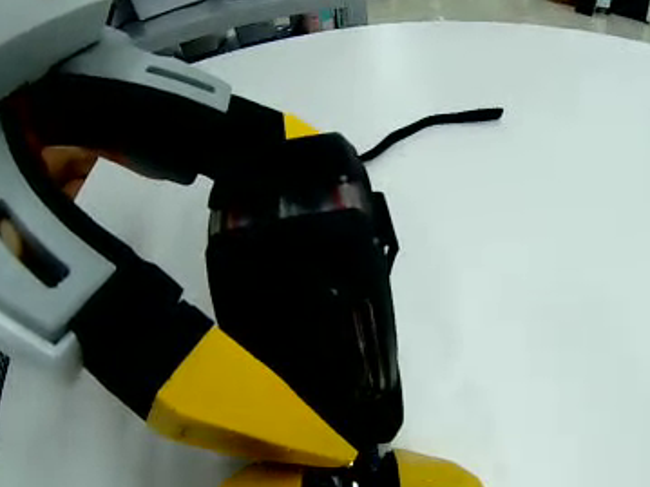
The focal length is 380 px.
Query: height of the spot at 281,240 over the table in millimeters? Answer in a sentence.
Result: The spot at 281,240 is 77 millimeters above the table.
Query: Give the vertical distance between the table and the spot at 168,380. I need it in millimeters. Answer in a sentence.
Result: Relative to the table, the height of the spot at 168,380 is 78 millimeters.
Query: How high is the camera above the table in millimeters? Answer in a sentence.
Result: The camera is 138 millimeters above the table.
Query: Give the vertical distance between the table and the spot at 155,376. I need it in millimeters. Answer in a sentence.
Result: The spot at 155,376 is 79 millimeters above the table.
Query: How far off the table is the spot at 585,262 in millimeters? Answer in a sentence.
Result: Relative to the table, the height of the spot at 585,262 is 0 millimeters.
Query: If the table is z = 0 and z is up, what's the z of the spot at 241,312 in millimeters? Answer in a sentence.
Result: Measured up from the table, the spot at 241,312 is at 65 millimeters.
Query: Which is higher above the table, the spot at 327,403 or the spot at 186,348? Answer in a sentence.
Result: The one that's higher is the spot at 186,348.
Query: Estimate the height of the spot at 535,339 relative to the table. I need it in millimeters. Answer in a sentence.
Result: Relative to the table, the height of the spot at 535,339 is 0 millimeters.
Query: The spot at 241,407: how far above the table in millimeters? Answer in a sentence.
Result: Measured up from the table, the spot at 241,407 is at 68 millimeters.
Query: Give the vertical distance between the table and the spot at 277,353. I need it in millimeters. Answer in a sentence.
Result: Relative to the table, the height of the spot at 277,353 is 57 millimeters.
